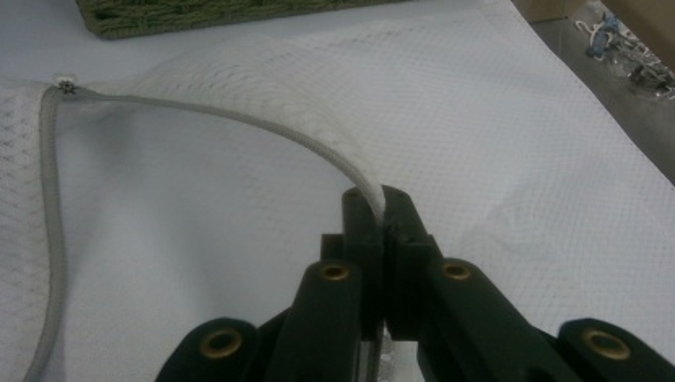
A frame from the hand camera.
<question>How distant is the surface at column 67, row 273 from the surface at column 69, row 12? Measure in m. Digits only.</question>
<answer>0.186</answer>
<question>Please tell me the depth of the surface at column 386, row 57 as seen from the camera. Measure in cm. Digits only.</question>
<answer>29.1</answer>
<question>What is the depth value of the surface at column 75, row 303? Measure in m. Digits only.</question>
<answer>0.162</answer>
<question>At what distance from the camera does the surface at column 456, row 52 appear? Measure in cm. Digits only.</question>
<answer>31.4</answer>
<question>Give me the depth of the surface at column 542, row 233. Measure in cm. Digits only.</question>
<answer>24.8</answer>
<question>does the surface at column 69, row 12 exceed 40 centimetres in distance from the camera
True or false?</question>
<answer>false</answer>
